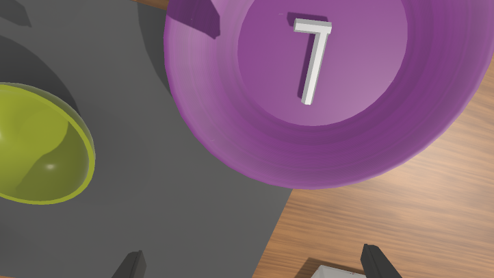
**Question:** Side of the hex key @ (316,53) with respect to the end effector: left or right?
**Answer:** Right.

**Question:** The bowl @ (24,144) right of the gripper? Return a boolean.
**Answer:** False

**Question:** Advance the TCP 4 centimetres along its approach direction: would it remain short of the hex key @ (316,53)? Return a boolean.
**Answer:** True

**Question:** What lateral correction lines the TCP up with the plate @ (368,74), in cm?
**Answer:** 7.0 centimetres to the right.

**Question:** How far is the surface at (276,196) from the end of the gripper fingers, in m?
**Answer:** 0.118 metres.

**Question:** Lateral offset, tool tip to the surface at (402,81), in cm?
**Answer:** 9.0 centimetres to the right.

